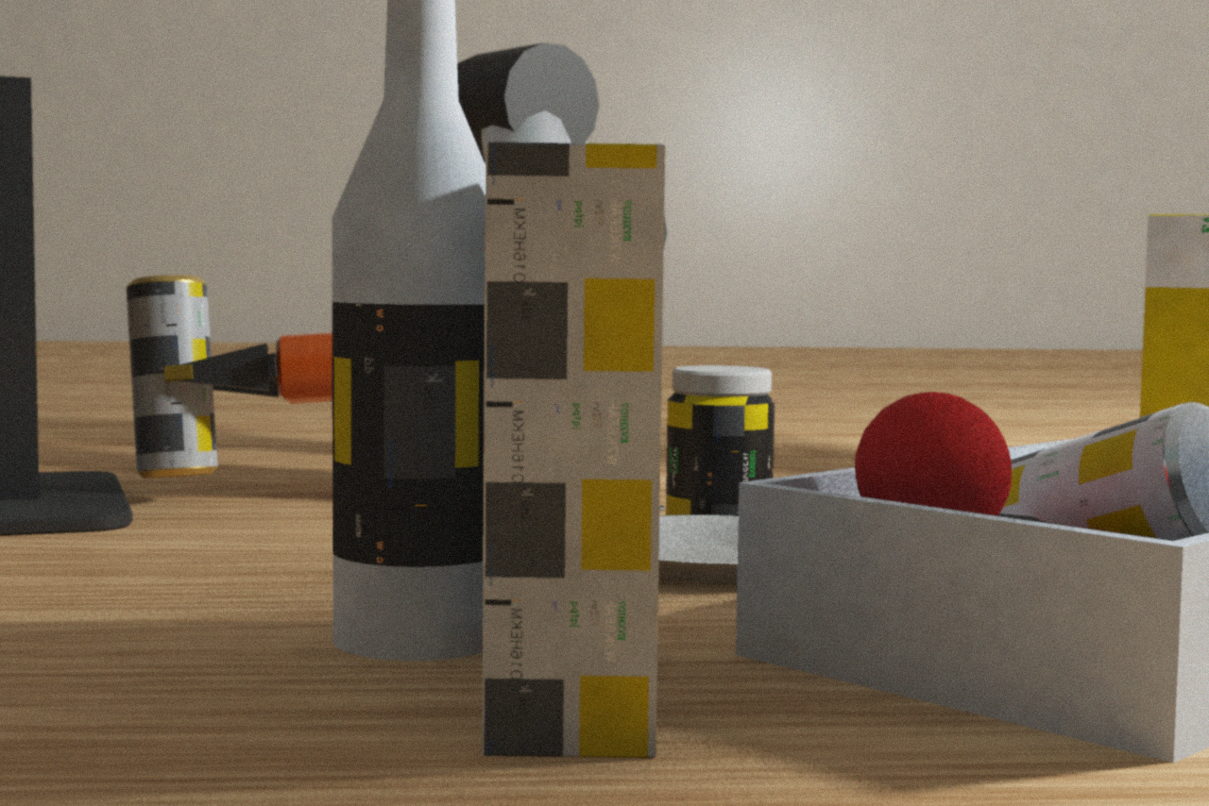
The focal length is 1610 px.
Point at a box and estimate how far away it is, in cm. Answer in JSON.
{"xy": [571, 447], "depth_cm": 53.9}
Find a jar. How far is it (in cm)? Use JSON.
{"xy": [717, 437], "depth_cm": 98.6}
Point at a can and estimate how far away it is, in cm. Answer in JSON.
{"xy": [159, 402], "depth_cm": 106.6}
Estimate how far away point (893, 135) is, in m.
3.182
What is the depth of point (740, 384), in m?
0.987
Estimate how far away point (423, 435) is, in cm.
67.0
